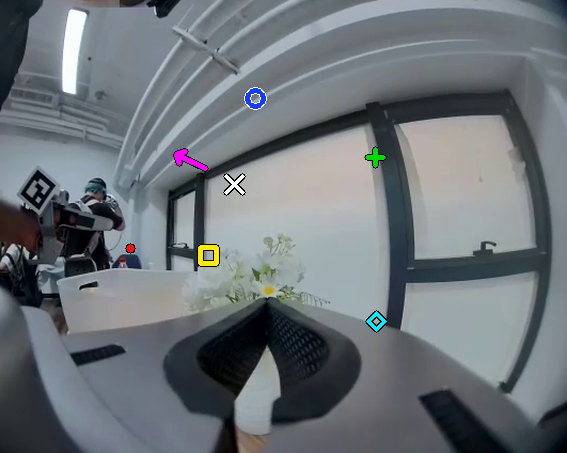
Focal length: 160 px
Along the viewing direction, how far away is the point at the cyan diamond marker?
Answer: The point at the cyan diamond marker has a depth from the camera of 0.74m.
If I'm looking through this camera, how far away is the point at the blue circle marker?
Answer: In this image, the depth of the point at the blue circle marker is roughly 0.85m.
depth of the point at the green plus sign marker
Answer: The point at the green plus sign marker appears at a camera distance of 0.79m.
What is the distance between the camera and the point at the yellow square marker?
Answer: The point at the yellow square marker sits 1.50m from the camera.
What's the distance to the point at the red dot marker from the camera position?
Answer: The depth of the point at the red dot marker is 1.88m.
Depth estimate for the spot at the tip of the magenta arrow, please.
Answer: In camera coordinates, the spot at the tip of the magenta arrow has a depth of 1.39m.
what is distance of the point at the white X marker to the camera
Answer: Along the camera's viewing axis, the point at the white X marker is 1.35m out.
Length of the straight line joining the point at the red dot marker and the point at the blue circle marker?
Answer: distance from the point at the red dot marker to the point at the blue circle marker is roughly 2.68m
